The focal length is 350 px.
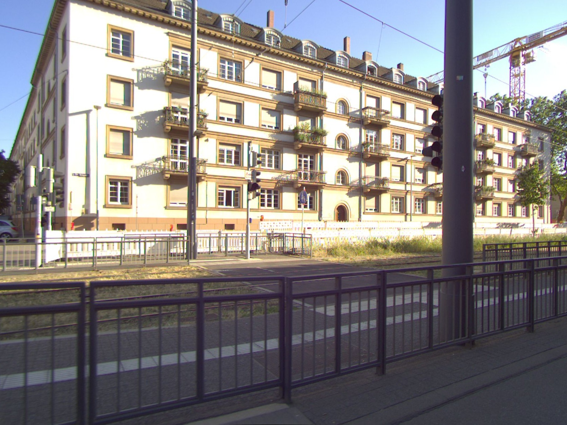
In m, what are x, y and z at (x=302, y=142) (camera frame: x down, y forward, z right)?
(-5.73, 29.73, 1.59)

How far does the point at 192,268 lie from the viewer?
10380 millimetres

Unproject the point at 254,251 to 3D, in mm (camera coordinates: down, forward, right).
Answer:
(1675, 15343, -1257)

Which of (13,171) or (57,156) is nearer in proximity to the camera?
(57,156)

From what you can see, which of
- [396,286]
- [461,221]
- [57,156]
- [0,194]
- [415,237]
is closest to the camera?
[461,221]

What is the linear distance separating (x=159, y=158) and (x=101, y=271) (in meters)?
15.7

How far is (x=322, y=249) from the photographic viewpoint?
16.2 meters

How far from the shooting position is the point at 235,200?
31803mm

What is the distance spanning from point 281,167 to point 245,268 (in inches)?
776

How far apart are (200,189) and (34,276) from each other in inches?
677

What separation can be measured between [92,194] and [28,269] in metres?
13.7

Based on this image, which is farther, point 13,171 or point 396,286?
point 13,171

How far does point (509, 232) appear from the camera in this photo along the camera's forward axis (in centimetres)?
2729

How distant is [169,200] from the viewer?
24.7m

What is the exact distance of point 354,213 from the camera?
33585 millimetres

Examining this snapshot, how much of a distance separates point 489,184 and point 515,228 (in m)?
19.2

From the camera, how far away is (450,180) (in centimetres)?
423

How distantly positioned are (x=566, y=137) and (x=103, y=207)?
2513 inches

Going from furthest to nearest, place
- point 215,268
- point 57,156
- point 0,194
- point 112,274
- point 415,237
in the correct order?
point 0,194
point 57,156
point 415,237
point 215,268
point 112,274

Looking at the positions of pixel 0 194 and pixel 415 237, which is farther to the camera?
pixel 0 194

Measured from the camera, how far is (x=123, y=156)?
22899mm

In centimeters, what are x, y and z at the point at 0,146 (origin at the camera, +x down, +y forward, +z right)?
(-883, 4791, -3970)

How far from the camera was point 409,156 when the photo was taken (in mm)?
37608
